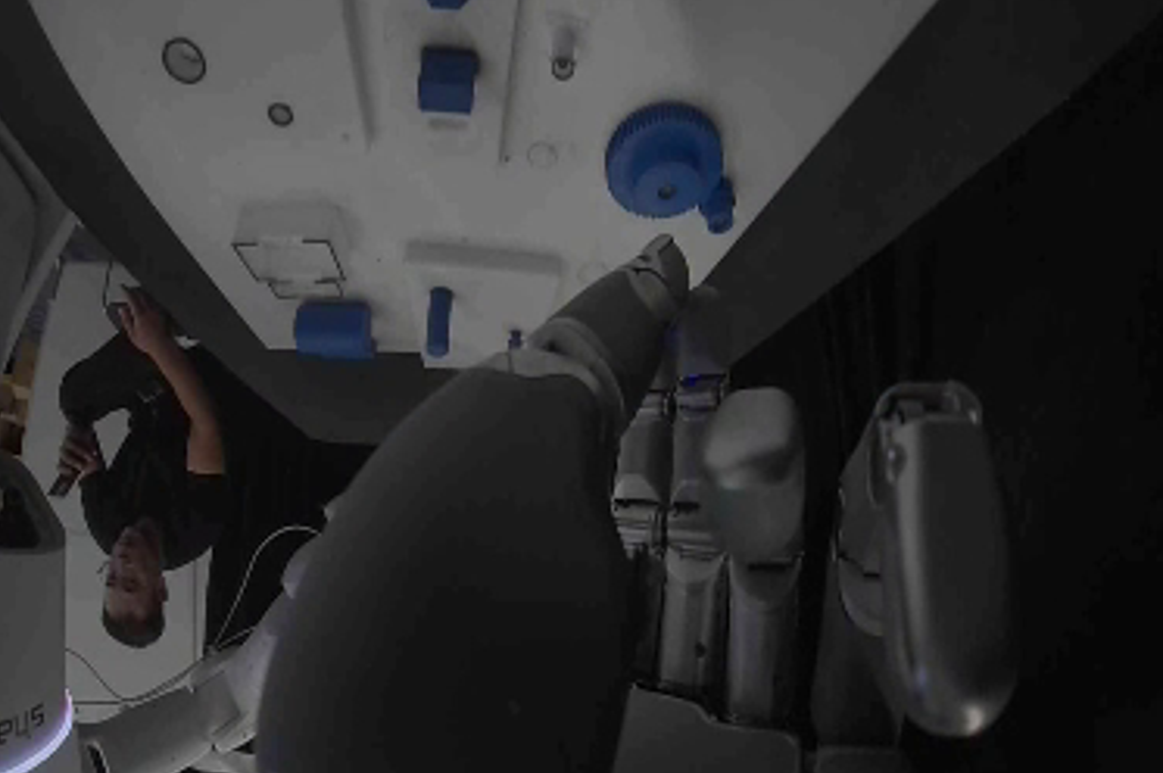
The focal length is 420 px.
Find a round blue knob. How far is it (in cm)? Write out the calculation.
Position in the image: (659, 154)
Endpoints: (668, 101), (668, 216)
Size in pixels = 216 - 101 = 115 px
Real size: about 4.9 cm
Distance from the camera = focal length * real size / size in pixels = 420 * 4.9 / 115 = 17.9 cm
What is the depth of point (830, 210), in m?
0.228
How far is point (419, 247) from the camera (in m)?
0.255
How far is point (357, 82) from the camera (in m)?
0.144
